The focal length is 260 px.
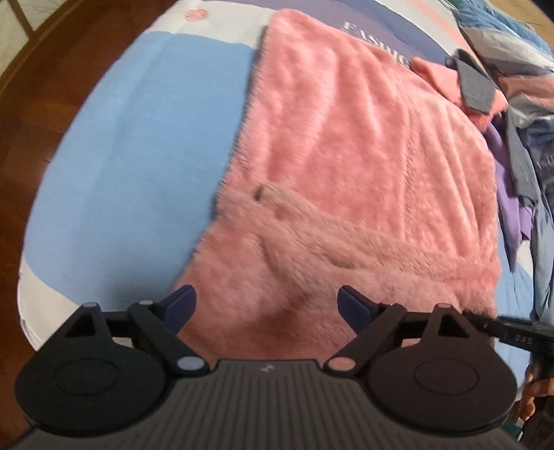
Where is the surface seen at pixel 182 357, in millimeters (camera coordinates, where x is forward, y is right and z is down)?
(63, -24, 36)

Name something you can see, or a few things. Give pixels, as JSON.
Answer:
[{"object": "pink fleece", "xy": [364, 166]}, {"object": "bed", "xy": [132, 145]}]

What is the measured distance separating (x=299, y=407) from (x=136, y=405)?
3.6 cm

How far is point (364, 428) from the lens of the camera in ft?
0.125

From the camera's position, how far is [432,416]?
36mm

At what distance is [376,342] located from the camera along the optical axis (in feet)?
0.231

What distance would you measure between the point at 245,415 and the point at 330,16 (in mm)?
648

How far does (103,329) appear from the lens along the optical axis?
0.071 metres

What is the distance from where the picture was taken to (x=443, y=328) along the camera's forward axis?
0.081 m

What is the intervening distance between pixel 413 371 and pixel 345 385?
0.063 feet

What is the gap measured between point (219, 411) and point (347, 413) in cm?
2.7

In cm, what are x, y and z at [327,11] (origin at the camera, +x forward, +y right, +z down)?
(41.7, 13.0, -49.5)

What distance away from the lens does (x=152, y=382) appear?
0.050 meters

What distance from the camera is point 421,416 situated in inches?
1.45

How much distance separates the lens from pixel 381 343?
0.231ft

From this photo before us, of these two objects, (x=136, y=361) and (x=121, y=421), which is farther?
(x=136, y=361)
